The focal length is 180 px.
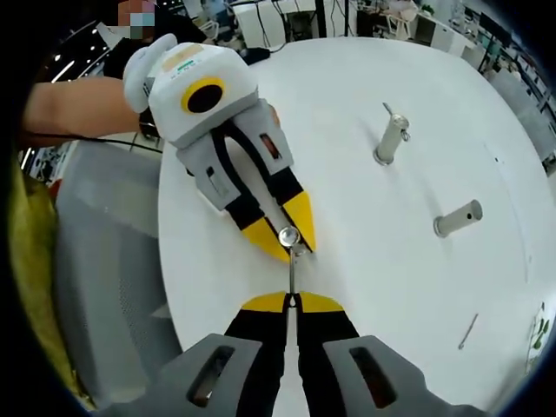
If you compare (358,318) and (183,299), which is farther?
(183,299)

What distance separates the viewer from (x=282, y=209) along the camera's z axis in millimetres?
138

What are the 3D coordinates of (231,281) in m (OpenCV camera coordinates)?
(-0.056, 0.069, 0.170)

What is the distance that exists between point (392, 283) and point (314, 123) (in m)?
0.206

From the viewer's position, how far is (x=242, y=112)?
12.2 cm

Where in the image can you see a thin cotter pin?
(291, 272)

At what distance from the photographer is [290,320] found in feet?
0.497

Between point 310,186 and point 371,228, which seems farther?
point 310,186

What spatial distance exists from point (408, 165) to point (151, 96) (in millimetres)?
247

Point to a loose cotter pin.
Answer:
(468,330)

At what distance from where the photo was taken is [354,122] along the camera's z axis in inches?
8.25

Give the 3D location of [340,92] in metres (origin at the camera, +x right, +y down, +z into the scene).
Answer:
(0.083, -0.185, 0.232)

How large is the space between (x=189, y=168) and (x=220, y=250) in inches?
3.74

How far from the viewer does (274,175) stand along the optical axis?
131 mm

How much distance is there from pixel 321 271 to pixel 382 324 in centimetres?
8.4

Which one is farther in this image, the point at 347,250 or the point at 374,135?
the point at 374,135

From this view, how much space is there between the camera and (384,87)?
9.01 inches

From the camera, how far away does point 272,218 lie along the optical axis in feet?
0.607

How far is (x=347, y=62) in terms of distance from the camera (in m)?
0.265

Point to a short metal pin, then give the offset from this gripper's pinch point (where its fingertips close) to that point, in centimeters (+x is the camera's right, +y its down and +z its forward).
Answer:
(289, 235), offset (-0.2, -4.7, -1.1)
